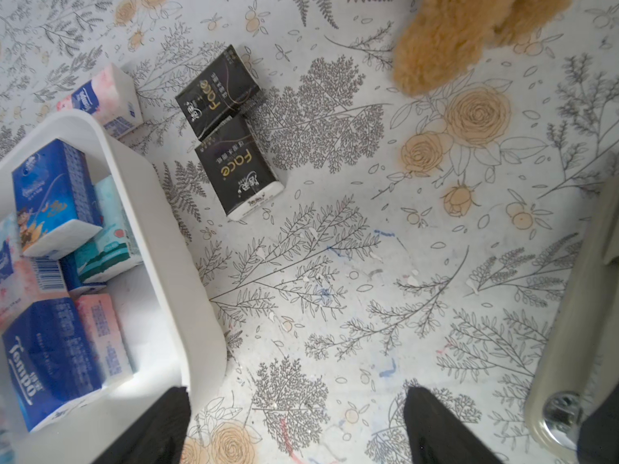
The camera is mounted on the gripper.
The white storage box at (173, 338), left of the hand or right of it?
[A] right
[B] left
B
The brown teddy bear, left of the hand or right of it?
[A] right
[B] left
A
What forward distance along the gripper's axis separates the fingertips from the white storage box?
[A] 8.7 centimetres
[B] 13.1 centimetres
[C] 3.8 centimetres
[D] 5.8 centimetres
D
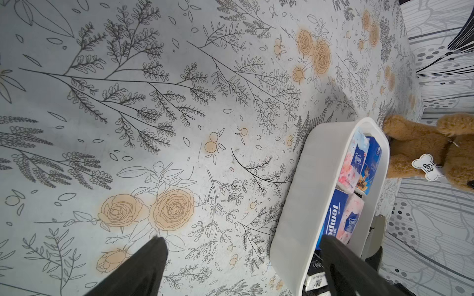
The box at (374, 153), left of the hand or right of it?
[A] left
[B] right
B
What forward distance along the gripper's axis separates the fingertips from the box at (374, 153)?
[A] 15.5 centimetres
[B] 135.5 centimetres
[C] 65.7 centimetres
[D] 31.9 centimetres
A
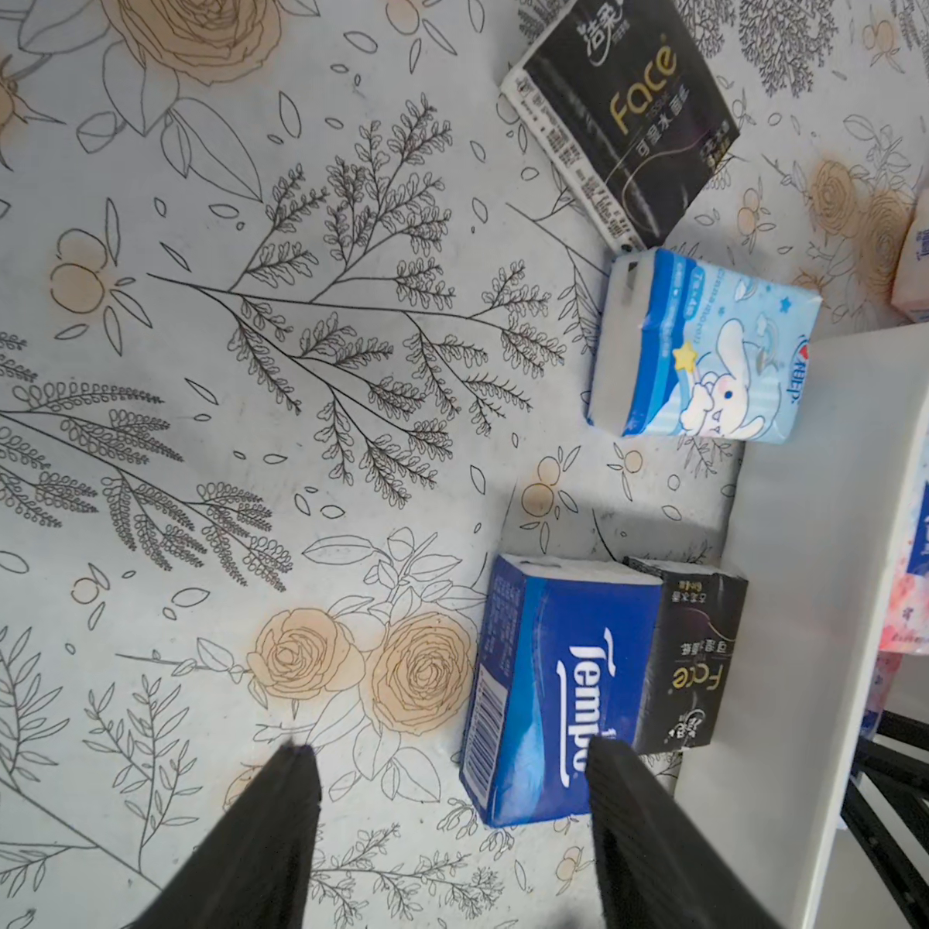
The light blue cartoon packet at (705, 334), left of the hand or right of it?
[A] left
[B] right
B
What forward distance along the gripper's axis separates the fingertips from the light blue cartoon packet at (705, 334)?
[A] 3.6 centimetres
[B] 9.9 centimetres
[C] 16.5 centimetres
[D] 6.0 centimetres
B
